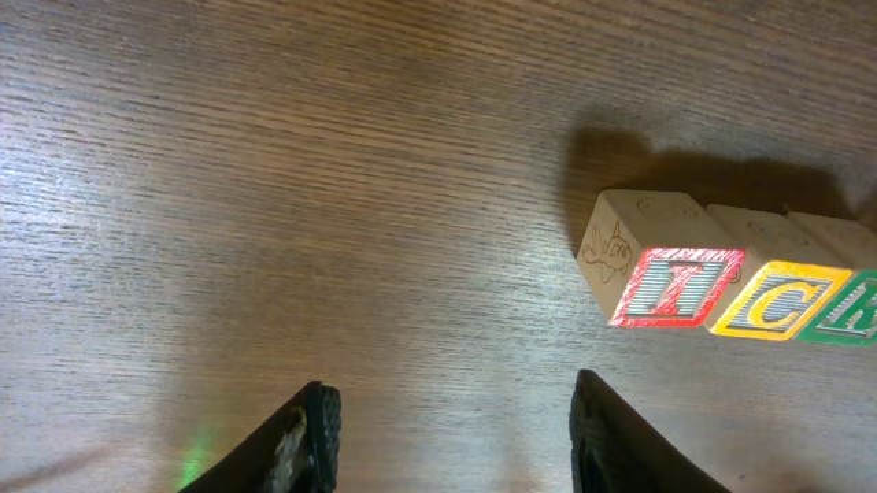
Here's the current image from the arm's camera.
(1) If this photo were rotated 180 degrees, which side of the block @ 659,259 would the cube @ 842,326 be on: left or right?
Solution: left
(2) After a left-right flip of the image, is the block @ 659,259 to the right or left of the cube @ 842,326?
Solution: right
